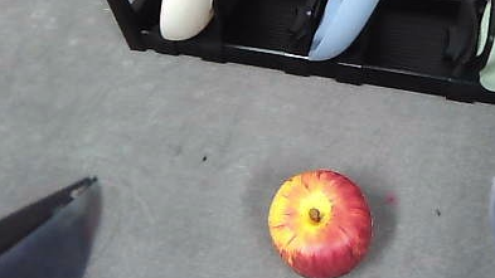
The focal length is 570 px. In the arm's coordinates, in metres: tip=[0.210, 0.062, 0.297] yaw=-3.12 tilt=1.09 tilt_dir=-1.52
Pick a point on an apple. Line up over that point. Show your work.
Apple: at (320, 218)
Spot straight below the gripper: below the image
Offset right in the image ~ -0.002 m
Offset up in the image ~ 0.114 m
Image right, in the arm's axes = (cos(yaw), sin(yaw)) = (cos(-3.12), sin(-3.12)) = (-1.000, -0.022)
Image up, in the arm's axes = (-sin(yaw), cos(yaw)) = (0.022, -1.000)
Move = offset right * image right + offset up * image up = -0.002 * (-1.000, -0.022) + 0.114 * (0.022, -1.000) = (0.005, -0.114) m
Target = tip + move = (0.210, 0.062) + (0.005, -0.114) = (0.215, -0.052) m
Distance to move = sqrt(0.005**2 + (-0.114)**2) = 0.114 m
Lined up to begin with (within 0.02 m)? 0.114 >= 0.02, so no
